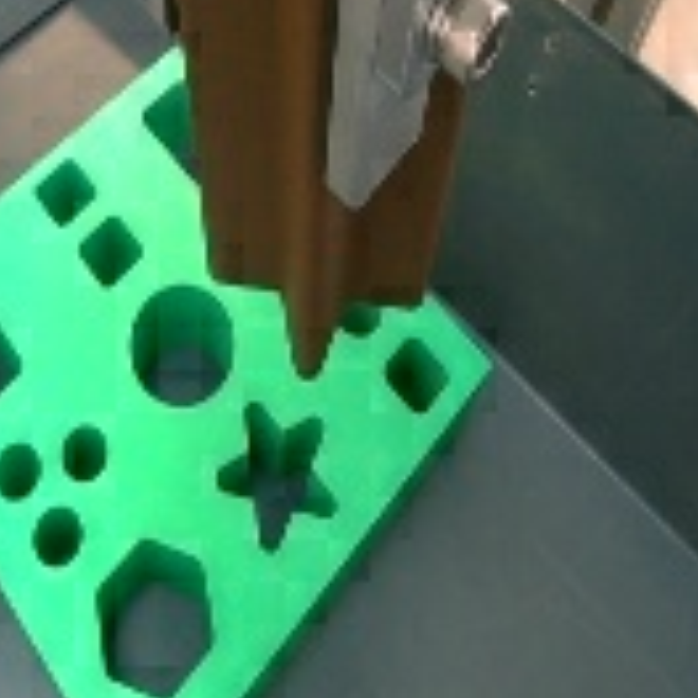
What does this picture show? A brown gripper with a metal bolt is held over a green board with holes of various shapes, including a star, a hexagon, circles and squares, on a dark grey surface.
How far away does the point at (616, 224) sit from the point where this was shot? 41.0 cm
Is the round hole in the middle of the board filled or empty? The large round hole is empty.
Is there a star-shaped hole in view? Yes, there is.
What's the z-distance of the point at (208, 520) from the camera? 37.9 cm
Does the green board at (18, 362) sit beyond the 64 cm mark from the camera? Write 1 for yes and 0 for no. 0
Can you tell if the point at (642, 87) is closer to the camera than the point at (409, 13)? Write 1 for yes and 0 for no. 0
